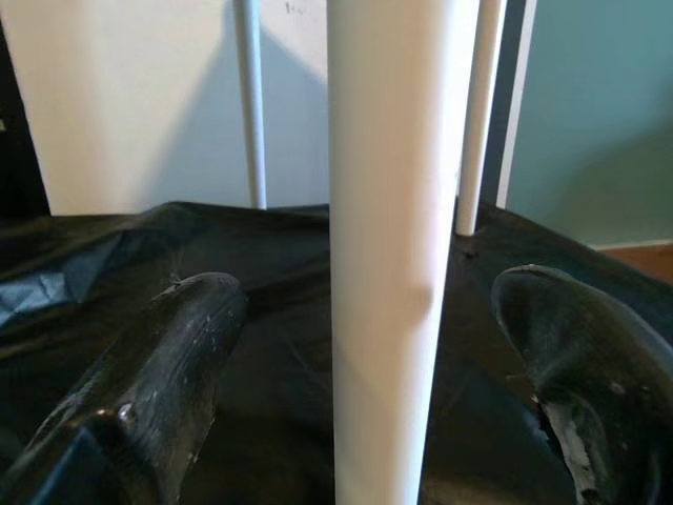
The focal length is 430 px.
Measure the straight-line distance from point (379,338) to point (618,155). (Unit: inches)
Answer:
They're about 38.5 in apart.
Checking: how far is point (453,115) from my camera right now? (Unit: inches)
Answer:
Close to 3.6 in.
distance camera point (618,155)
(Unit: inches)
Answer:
I'd say 34.4 in.
